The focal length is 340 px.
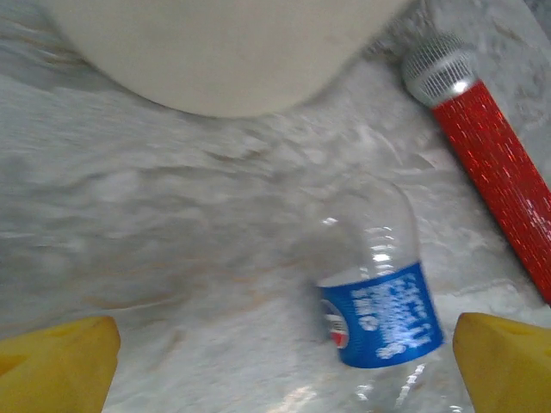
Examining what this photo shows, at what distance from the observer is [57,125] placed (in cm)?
18.4

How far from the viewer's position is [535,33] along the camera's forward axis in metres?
0.353

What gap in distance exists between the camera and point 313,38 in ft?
0.482

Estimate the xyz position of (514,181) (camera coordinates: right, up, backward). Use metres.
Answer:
(0.169, 0.019, -0.240)

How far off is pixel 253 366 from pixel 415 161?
18.6cm

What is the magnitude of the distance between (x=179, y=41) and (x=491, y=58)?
310 millimetres

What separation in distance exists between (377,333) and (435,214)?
130 millimetres

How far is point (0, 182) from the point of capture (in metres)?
0.169

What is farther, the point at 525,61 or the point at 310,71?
the point at 525,61

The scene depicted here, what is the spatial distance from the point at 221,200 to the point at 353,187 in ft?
0.296

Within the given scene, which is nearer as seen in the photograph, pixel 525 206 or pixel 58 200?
pixel 58 200

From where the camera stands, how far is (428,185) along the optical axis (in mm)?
257

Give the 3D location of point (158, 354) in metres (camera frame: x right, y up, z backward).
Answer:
(-0.062, -0.077, -0.173)

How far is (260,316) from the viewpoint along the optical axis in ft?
0.636

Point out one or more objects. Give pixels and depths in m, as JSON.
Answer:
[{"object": "counter", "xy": [173, 224], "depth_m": 0.191}, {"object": "blue-labelled bottle", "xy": [379, 321], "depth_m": 0.158}]

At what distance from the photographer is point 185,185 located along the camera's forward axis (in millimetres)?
199

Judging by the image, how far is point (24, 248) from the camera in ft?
0.544

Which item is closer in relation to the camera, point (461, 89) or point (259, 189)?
point (259, 189)
